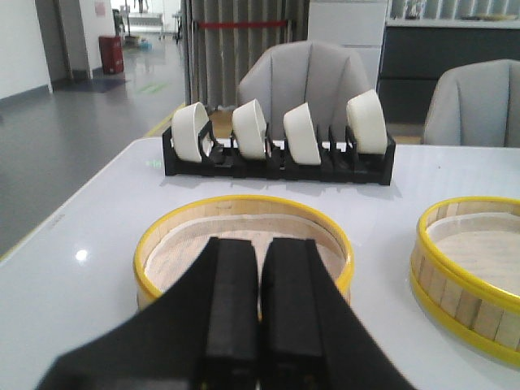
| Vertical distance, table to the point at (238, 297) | 23.5 centimetres |
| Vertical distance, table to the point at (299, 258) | 23.3 centimetres |
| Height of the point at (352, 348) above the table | 23.7 centimetres |
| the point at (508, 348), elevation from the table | 1.6 centimetres |
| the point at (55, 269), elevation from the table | 0.0 centimetres |
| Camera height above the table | 29.4 centimetres |
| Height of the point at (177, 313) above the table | 23.8 centimetres |
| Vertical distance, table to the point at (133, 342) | 24.1 centimetres |
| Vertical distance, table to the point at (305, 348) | 23.7 centimetres |
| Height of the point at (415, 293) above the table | 0.0 centimetres |
